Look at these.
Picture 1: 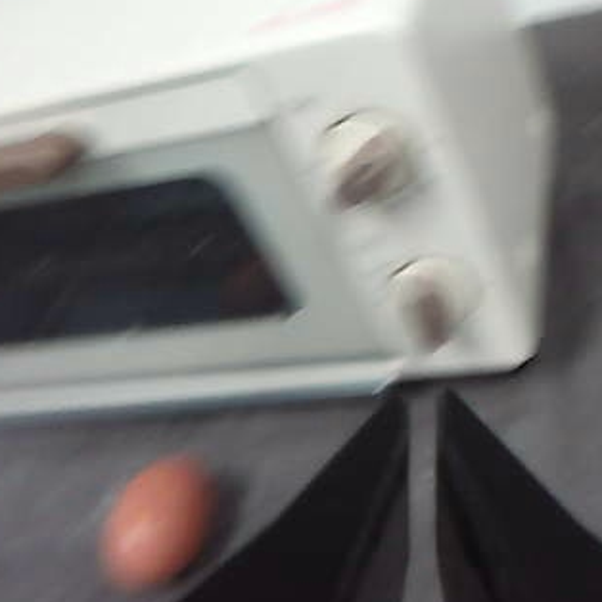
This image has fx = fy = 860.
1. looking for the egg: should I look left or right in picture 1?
Left.
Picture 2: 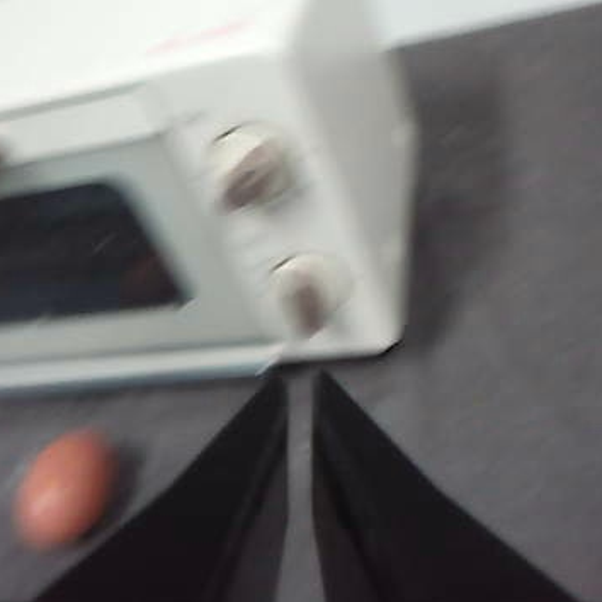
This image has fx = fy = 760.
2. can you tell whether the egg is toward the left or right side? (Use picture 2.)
Left.
